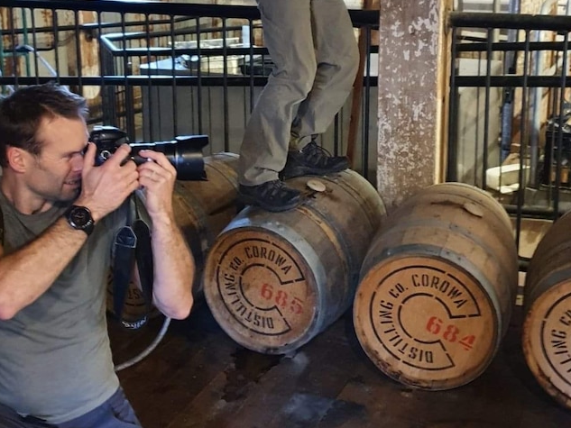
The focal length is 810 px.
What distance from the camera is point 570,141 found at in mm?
6617

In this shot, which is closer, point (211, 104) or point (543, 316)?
point (543, 316)

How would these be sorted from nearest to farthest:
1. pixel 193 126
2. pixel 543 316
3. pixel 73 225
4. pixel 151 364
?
1. pixel 73 225
2. pixel 543 316
3. pixel 151 364
4. pixel 193 126

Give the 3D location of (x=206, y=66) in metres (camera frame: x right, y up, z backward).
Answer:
(-0.76, 1.41, -7.68)

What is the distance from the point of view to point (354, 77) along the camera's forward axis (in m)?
3.21

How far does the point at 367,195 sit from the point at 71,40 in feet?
21.7

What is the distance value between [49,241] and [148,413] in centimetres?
100

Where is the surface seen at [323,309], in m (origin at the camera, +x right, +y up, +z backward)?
(0.13, -0.33, -2.74)

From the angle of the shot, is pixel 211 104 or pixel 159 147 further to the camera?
pixel 211 104

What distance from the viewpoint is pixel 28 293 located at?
1.69 meters

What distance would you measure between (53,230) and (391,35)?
6.33 ft

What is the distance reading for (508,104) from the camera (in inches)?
348

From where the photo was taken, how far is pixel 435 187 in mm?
3038

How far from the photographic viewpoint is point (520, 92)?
30.4 ft

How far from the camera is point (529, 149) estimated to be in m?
8.74

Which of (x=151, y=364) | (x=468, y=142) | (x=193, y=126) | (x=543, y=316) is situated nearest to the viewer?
(x=543, y=316)

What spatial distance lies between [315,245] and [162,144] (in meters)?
0.91

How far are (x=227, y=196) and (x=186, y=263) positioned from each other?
138cm

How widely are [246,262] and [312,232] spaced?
0.83ft

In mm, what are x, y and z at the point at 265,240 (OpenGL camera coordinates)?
(-68, -90, -2752)

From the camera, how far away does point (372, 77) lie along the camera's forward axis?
188 inches

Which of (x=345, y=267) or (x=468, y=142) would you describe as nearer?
(x=345, y=267)

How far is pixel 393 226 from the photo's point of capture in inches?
107
